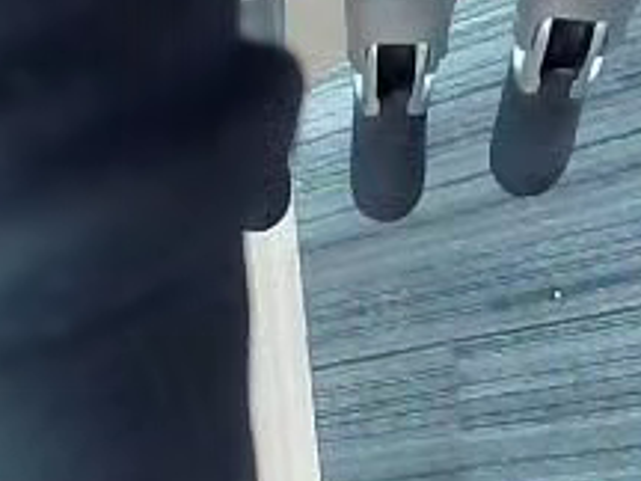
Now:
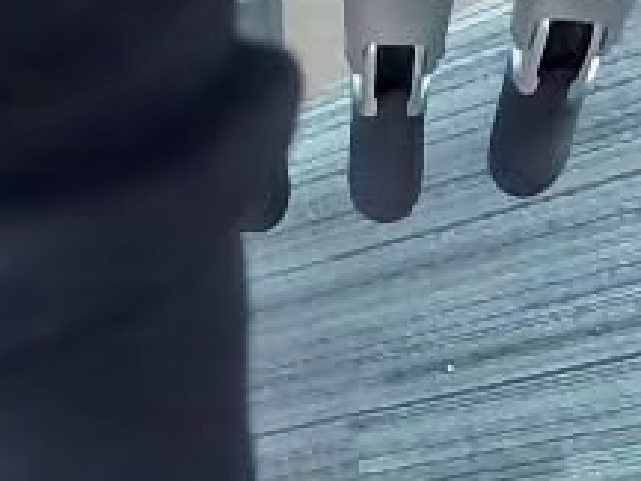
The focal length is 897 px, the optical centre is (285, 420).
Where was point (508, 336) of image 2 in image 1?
[622, 264]
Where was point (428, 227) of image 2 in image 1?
hidden
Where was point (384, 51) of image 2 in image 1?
on the gripper
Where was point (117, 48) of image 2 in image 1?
on the gripper
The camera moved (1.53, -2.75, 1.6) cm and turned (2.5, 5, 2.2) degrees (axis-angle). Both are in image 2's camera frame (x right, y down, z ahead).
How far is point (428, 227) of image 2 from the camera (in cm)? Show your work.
Same point in image 1: hidden, so can't triangulate
Depth by eye ≈ 62.0 cm
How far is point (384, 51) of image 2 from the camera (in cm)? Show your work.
Same point in image 1: it moves with the camera, so can't triangulate
Depth by eye ≈ 16.1 cm
